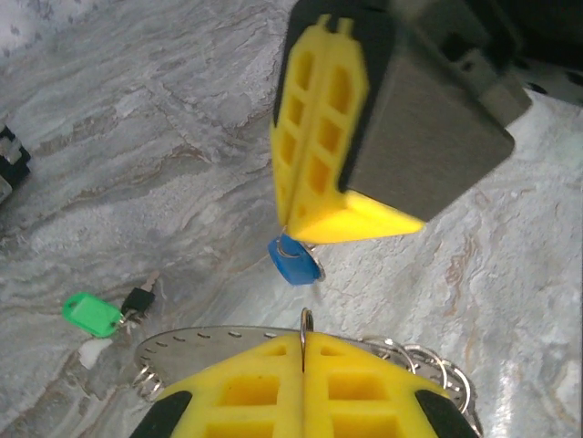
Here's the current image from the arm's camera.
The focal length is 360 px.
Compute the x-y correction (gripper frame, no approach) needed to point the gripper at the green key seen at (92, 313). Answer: left 14.8cm and down 9.7cm
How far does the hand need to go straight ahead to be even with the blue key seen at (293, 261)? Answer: ~4.0cm
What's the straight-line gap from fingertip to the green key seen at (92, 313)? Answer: ~21.8cm
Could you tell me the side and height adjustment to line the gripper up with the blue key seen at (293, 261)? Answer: left 0.3cm and up 0.3cm
